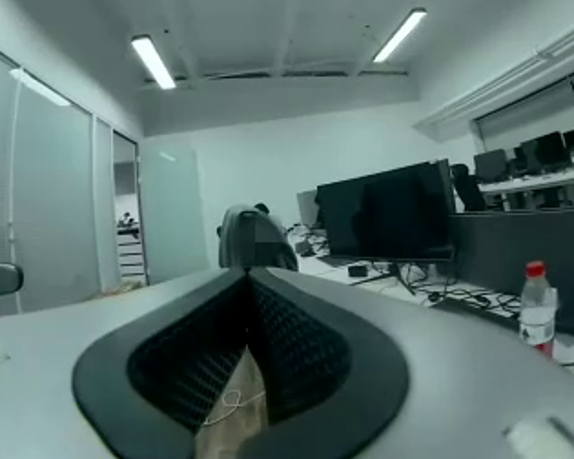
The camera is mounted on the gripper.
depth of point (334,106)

Around 457.8 cm.

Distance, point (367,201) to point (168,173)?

Roughly 365.9 cm.

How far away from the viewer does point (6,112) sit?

Close to 119.9 cm.

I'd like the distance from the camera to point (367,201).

Looks like 117.5 cm.

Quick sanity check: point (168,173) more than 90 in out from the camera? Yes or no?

yes

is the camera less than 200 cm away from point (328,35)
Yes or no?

no

